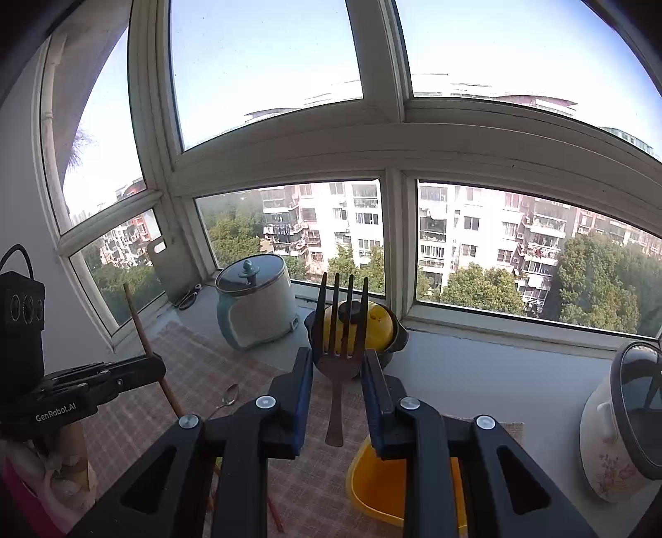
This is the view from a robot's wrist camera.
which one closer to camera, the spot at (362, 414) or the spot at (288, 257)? spot at (362, 414)
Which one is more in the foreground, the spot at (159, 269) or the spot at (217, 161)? spot at (217, 161)
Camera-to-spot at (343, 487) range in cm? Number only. 28.4
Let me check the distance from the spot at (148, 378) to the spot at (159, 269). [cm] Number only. 73.0
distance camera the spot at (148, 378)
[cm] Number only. 13.5
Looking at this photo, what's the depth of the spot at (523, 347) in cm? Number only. 43.2
